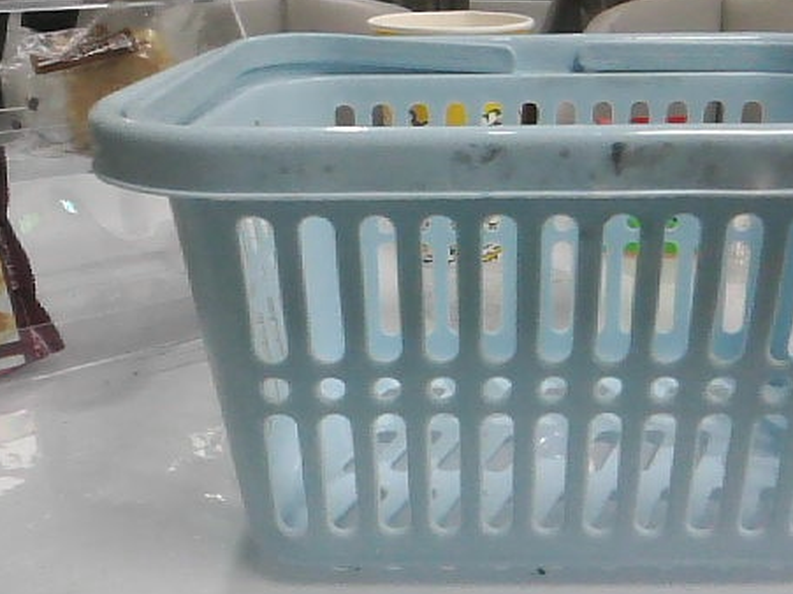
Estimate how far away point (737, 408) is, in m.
0.30
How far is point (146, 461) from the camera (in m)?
0.42
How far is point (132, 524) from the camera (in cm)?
37.4
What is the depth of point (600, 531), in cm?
32.4
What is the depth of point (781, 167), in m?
0.24
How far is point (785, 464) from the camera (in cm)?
31.1
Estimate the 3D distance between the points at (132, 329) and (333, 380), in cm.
31.4
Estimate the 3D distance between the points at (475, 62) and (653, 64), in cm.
9.0
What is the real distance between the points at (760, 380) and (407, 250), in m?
0.13
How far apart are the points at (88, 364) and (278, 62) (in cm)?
21.8
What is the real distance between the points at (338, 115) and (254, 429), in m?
0.20
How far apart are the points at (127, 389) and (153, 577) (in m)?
0.17
